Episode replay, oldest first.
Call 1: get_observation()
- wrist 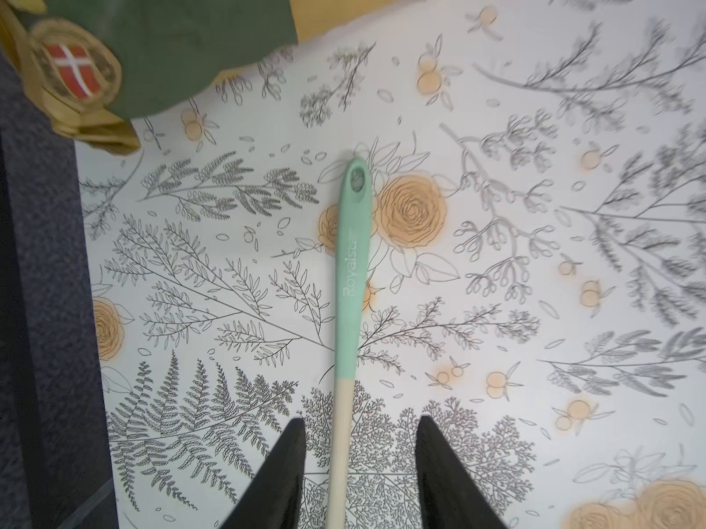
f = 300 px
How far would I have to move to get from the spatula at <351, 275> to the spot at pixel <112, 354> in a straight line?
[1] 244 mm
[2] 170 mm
2
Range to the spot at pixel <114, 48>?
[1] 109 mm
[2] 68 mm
1
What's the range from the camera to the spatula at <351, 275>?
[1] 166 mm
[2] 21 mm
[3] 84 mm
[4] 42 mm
1
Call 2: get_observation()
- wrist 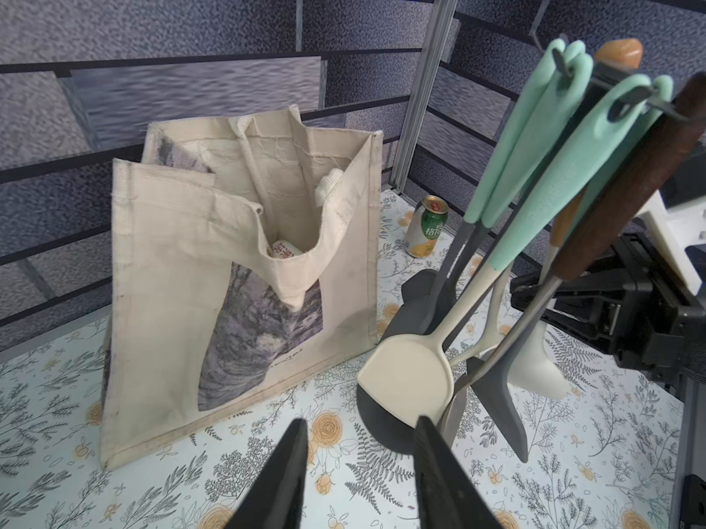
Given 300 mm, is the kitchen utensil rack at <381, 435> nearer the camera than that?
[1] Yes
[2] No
2
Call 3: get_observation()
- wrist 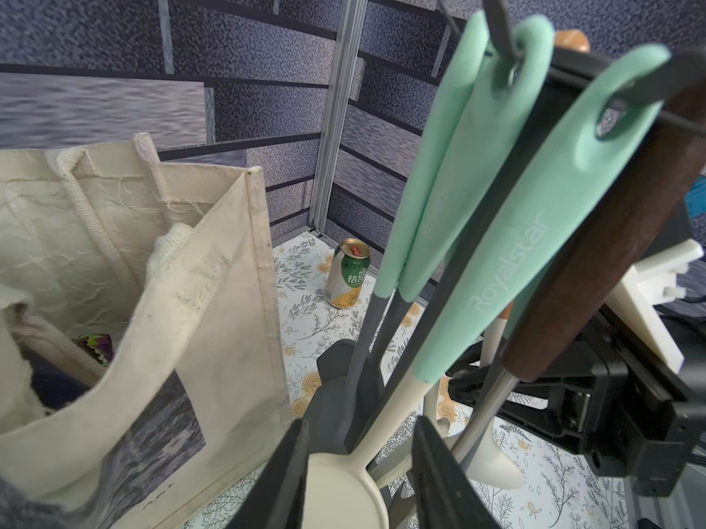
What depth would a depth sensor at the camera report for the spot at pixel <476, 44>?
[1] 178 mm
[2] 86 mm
2
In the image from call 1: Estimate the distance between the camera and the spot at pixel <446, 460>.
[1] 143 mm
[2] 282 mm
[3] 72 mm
3
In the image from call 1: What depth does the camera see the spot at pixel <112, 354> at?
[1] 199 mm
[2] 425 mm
1
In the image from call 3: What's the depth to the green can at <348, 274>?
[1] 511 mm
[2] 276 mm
1
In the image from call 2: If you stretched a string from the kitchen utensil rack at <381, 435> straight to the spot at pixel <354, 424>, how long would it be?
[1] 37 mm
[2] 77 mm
1
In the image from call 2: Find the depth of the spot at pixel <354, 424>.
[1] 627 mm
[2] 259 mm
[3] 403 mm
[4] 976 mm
3
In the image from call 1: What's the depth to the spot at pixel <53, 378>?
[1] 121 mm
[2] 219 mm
2
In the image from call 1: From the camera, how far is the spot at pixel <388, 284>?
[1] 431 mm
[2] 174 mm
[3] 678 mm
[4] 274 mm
2
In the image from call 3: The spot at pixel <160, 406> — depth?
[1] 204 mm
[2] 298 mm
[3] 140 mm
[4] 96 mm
1
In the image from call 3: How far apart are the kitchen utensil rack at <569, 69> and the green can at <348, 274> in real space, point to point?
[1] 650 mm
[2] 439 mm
2
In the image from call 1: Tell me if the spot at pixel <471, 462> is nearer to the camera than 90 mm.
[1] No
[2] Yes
1
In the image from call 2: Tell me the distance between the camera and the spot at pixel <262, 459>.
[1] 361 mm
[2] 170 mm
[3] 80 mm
1
